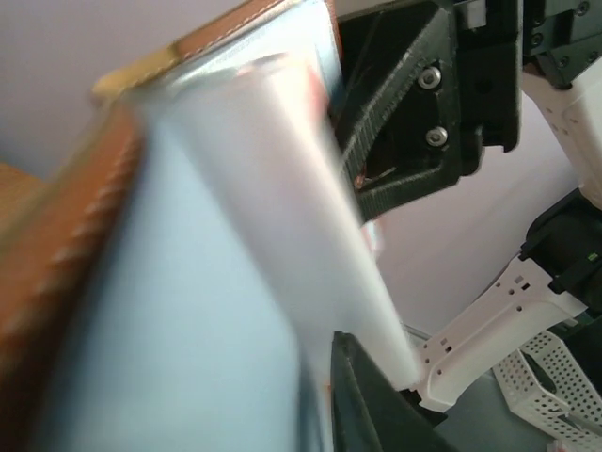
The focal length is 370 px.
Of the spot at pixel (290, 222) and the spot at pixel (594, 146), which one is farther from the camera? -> the spot at pixel (594, 146)
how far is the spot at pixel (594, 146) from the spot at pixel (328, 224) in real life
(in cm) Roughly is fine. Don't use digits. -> twenty-six centimetres
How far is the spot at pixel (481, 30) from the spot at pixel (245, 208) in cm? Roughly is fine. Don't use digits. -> eleven centimetres
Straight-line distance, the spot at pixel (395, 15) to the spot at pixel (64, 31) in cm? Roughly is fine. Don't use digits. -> sixty-three centimetres
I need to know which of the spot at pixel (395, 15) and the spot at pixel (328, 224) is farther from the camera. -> the spot at pixel (395, 15)
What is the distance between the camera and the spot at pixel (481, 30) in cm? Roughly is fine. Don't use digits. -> thirteen centimetres
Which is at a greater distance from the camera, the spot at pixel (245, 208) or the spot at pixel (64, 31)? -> the spot at pixel (64, 31)
